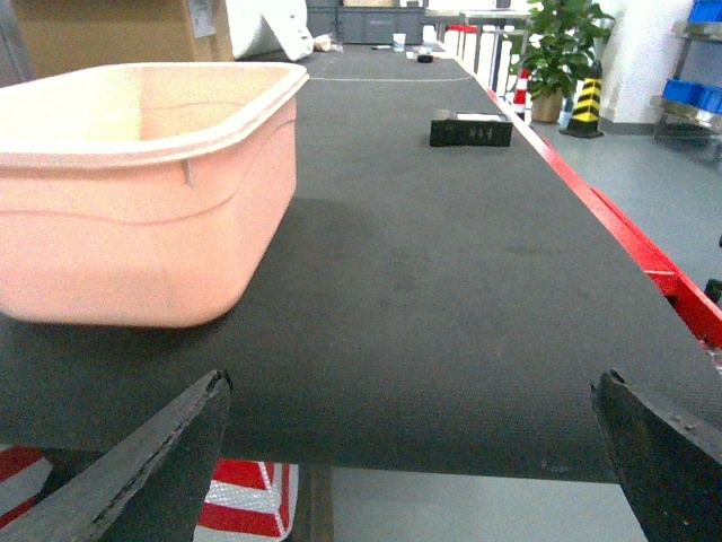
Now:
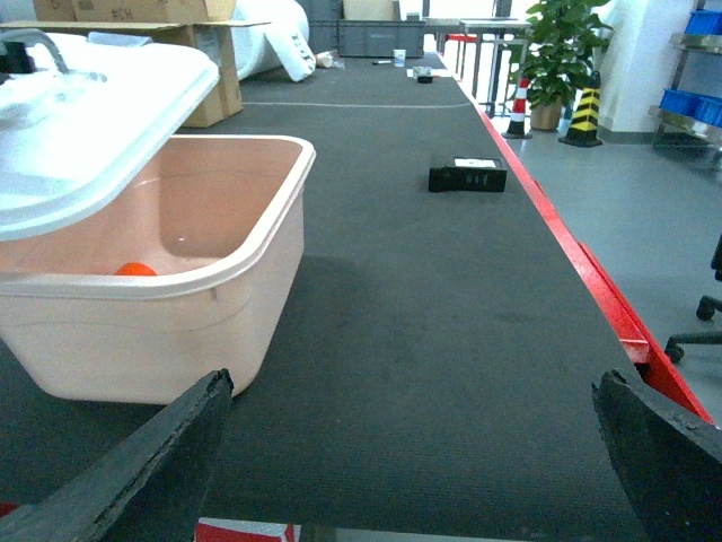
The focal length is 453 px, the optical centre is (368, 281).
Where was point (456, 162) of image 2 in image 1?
[459, 116]
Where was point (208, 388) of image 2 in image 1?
on the gripper
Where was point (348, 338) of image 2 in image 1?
[343, 269]
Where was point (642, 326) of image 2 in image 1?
[668, 261]
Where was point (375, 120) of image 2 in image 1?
[373, 90]
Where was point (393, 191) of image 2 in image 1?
[392, 146]
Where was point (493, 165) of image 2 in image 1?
[498, 119]
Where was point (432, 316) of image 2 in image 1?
[436, 250]
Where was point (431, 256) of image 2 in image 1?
[434, 200]
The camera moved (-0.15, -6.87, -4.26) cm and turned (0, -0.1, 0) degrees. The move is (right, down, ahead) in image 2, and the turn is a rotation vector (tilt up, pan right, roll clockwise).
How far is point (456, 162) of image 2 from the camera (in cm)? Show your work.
Match in image 1: (459, 116)
Lens distortion: small
Without the rotation = (459, 116) rotated by (0, 0.1, 0) degrees = (460, 116)
Shift in y = 116 - 162 = -46 px
Pixels from centre = 116 - 281 = -165 px
Depth = (focal length * move down - pixels from centre * move ahead) / shift = (453 * (-6.87) - (-165) * (-4.26)) / (-46) = (-3112.11 - 702.9) / (-46) = -3815.01 / (-46) = 82.9 cm
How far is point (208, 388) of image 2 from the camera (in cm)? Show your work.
Match in image 1: it moves with the camera, so can't triangulate
Depth: about 9.3 cm
